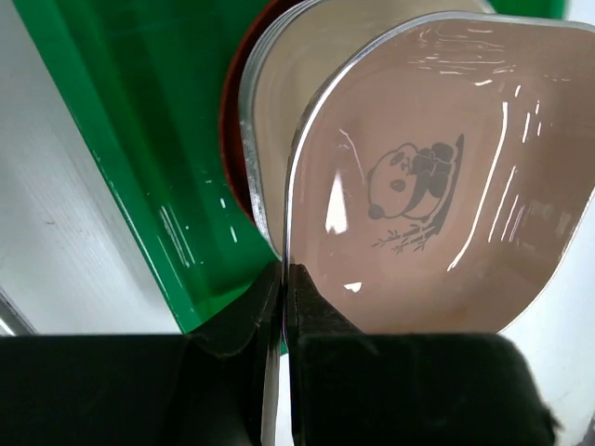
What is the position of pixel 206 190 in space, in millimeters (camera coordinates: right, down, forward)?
(-57, -23, 223)

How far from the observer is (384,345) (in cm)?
3.3

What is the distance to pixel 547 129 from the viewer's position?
16.0cm

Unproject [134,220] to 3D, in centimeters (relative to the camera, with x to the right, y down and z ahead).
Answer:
(-7.2, -0.3, 15.6)

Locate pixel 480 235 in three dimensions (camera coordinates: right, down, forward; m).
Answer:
(0.096, 0.004, 0.192)

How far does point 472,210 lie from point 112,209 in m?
0.200

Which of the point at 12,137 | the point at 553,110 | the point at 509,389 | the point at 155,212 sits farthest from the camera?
the point at 155,212

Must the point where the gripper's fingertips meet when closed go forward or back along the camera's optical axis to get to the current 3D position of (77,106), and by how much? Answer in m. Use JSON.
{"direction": "back", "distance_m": 0.022}

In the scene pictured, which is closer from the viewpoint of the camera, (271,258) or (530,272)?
(530,272)

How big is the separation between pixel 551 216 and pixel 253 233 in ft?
0.559

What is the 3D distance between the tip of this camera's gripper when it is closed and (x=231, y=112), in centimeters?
9.4

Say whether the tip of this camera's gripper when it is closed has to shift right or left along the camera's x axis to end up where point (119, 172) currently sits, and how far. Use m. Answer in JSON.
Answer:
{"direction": "left", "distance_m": 0.066}

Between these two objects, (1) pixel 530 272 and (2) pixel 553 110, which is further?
(1) pixel 530 272

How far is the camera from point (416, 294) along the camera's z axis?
0.190 metres

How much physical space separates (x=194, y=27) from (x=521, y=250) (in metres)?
0.204

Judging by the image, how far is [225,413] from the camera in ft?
0.161

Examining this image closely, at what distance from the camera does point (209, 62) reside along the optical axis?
0.193 metres

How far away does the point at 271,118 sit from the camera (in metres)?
0.154

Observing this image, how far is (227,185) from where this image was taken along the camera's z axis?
226 millimetres

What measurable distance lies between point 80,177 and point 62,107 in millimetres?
37

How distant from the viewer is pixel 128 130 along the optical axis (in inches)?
7.53

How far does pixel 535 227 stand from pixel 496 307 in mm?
46

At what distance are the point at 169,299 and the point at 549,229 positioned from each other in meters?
0.192

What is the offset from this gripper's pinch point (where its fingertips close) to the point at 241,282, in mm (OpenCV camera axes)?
(-36, 22, 111)

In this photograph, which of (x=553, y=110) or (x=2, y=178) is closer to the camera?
(x=553, y=110)

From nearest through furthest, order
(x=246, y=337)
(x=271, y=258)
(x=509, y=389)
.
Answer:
(x=509, y=389) < (x=246, y=337) < (x=271, y=258)

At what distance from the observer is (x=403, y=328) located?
184 millimetres
